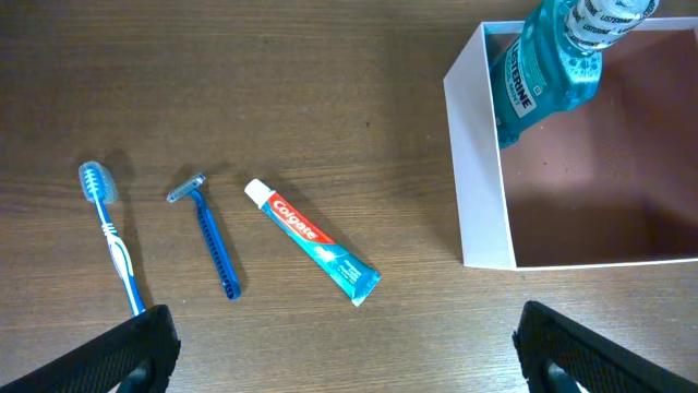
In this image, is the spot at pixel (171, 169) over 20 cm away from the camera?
Yes.
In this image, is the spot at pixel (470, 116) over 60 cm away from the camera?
No.
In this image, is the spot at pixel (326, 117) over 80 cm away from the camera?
No.
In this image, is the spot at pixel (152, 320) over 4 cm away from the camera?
Yes.
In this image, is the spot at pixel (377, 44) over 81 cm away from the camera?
No.
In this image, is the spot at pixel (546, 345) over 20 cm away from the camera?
No.
